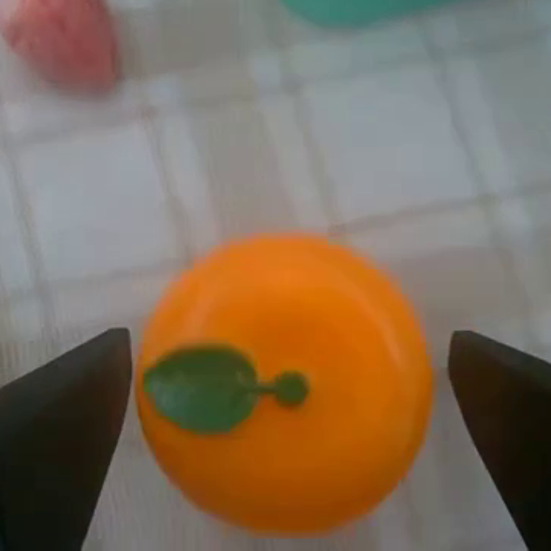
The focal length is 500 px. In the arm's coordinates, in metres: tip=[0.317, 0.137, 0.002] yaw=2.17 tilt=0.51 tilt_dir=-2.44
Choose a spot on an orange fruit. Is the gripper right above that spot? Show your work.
Orange fruit: at (285, 375)
Going straight down, the gripper lands at: (299, 359)
Gap right in the picture ≈ -0.003 m
Gap up in the picture ≈ -0.001 m
Picture right, in the arm's axes = (cos(yaw), sin(yaw)) = (cos(2.17), sin(2.17)) = (-0.564, 0.826)
Picture up, in the arm's axes = (-sin(yaw), cos(yaw)) = (-0.826, -0.564)
Move = gap right × picture right + gap up × picture up = -0.003 × (-0.564, 0.826) + (-0.001) × (-0.826, -0.564) = (0.003, -0.002) m
Target = tip + move = (0.317, 0.137) + (0.003, -0.002) = (0.320, 0.135) m
Length of the move = √(0.003² + (-0.002)²) = 0.004 m
Lined up (within 0.02 m)? 0.004 < 0.02, so yes
